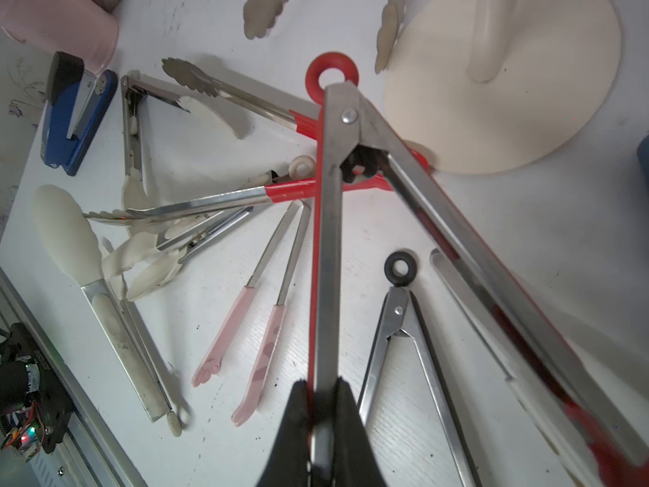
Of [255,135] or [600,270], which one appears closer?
[600,270]

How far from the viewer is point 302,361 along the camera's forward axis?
231 mm

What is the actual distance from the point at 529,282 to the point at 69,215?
0.36m

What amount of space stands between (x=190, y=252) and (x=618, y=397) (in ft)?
1.10

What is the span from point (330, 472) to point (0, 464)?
0.64 meters

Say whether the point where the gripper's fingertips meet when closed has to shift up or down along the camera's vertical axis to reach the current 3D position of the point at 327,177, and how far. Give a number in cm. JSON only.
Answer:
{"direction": "up", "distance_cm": 7.3}

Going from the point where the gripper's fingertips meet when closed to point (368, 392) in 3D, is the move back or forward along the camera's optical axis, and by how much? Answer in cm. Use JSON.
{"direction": "forward", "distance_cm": 10.4}

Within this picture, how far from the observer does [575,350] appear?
16.1 centimetres

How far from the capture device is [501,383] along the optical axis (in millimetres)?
174

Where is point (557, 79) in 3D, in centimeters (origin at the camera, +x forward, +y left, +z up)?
(17.4, -14.7, 9.7)

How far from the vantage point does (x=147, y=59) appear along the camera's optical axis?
0.36 m

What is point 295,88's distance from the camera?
259 mm

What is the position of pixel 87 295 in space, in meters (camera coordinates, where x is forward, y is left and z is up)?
(0.243, 0.213, -0.044)

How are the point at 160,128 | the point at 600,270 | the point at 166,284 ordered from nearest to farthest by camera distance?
1. the point at 600,270
2. the point at 166,284
3. the point at 160,128

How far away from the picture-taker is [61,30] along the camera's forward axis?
1.140ft

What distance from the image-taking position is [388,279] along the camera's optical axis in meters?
0.20

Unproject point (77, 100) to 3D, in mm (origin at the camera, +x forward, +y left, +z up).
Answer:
(367, 338, 182)

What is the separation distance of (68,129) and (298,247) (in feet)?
1.29

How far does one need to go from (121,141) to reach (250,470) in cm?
40.1

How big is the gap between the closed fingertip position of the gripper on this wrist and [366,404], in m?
0.12

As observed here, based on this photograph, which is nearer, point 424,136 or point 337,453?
point 337,453

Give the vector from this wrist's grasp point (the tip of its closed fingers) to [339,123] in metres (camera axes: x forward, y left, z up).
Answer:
(0.010, -0.006, 0.093)

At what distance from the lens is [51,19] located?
1.101ft

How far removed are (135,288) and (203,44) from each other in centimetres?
27.5

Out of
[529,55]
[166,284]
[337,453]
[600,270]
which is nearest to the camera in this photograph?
[337,453]

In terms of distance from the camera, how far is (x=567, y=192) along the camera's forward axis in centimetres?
17.0

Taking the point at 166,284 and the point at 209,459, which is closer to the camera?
the point at 209,459
